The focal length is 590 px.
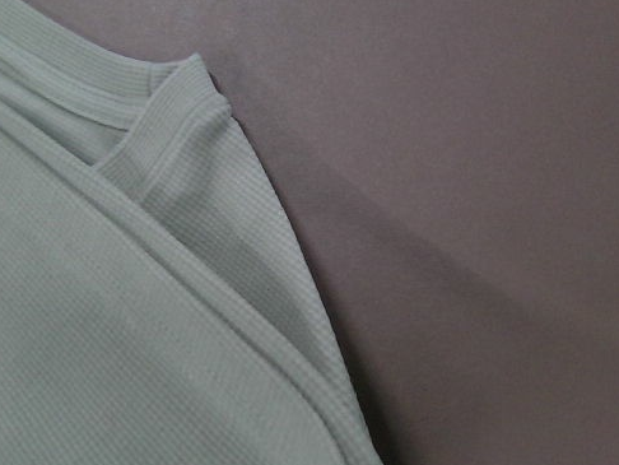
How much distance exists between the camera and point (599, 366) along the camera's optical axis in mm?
180

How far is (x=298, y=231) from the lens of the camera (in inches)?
7.93

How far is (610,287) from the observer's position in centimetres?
18.3

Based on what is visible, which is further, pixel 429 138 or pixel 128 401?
pixel 429 138

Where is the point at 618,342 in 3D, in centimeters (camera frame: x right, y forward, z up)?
(9.5, 18.0, -3.4)

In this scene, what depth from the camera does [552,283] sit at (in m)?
0.186

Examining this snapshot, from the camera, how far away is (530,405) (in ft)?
0.595

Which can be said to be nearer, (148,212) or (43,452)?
(43,452)

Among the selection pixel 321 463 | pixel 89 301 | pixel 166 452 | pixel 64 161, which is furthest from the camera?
pixel 64 161

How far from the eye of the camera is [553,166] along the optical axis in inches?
7.52

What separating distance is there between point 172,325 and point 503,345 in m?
0.103

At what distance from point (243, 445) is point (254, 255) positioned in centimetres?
6.4

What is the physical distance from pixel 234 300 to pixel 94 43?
0.120 m

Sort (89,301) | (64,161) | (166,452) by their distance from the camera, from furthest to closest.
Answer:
1. (64,161)
2. (89,301)
3. (166,452)

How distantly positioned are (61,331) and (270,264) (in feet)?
0.231

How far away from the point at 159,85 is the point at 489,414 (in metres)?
0.158

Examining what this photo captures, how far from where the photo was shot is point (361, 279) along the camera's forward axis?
0.641 ft

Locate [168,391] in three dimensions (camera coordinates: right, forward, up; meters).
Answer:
(-0.042, 0.174, -0.047)

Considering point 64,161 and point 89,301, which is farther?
point 64,161

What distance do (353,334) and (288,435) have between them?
0.158 feet

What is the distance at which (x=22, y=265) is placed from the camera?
0.653 feet

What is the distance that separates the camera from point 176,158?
20.4 centimetres

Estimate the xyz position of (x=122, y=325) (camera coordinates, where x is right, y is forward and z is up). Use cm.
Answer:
(-5.8, 18.2, -2.9)
